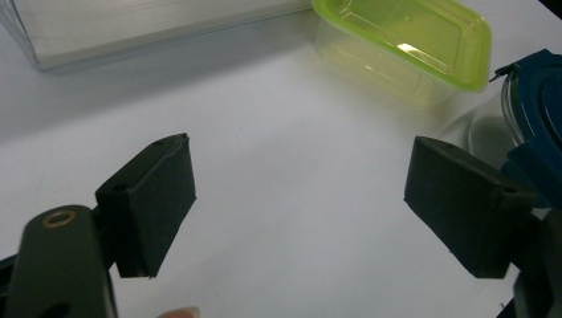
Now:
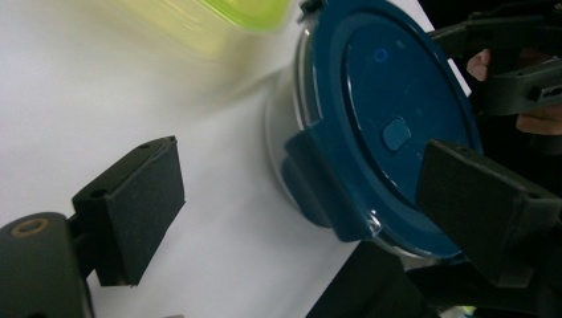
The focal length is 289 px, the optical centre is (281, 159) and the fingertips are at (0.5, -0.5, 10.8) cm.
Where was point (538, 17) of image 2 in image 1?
out of view
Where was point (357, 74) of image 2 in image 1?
[553, 105]
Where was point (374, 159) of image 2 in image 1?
out of view
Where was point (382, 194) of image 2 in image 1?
out of view
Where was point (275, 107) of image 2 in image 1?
[472, 137]
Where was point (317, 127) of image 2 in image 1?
[534, 141]
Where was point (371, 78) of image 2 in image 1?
out of view
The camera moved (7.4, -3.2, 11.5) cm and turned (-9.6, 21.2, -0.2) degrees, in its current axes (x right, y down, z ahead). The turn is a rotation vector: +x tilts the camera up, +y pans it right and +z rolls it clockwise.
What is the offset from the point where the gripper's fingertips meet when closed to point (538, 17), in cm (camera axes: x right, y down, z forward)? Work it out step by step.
In image 1: out of view, so can't triangulate
Estimated depth ~ 20.6 cm
Right of the camera ~ 18.5 cm
Down from the camera ~ -10.2 cm
From the fingertips = (right, down, depth) - fingertips = (18.5, -10.2, 20.6) - (0.5, -0.5, 10.8) = (18.0, -9.7, 9.8) cm
Would the fingertips close on that exact spot? no
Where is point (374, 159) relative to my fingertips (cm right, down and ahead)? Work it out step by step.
In image 1: out of view, so can't triangulate
Estimated depth ~ 12.8 cm
Right of the camera = (x - centre x) * depth / focal length = (374 - 281) * 12.8 / 289 = 4.1 cm
Down from the camera = (y - centre y) * depth / focal length = (159 - 159) * 12.8 / 289 = 0.0 cm
From the fingertips = (right, down, depth) - fingertips = (4.1, 0.0, 12.8) - (0.5, -0.5, 10.8) = (3.6, 0.5, 2.0) cm
Would the fingertips close on that exact spot? no
